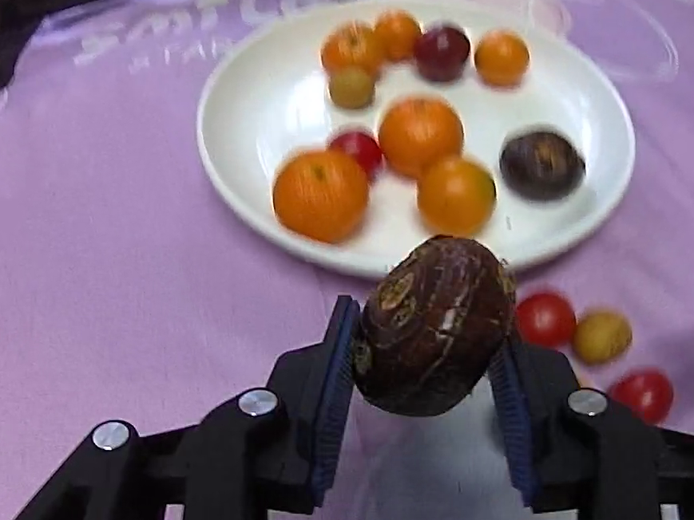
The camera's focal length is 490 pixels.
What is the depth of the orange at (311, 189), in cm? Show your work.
Real size ≈ 4.2 cm
Edge pixels: (276, 177), (365, 209)
Apparent size = √((365 − 276)² + (209 − 177)²) = 95 px
Distance from the camera = focal length × real size / apparent size = 490 × 4.2 / 95 = 21.7 cm
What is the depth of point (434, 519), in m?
0.16
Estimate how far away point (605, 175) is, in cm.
26.0
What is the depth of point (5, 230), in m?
0.22
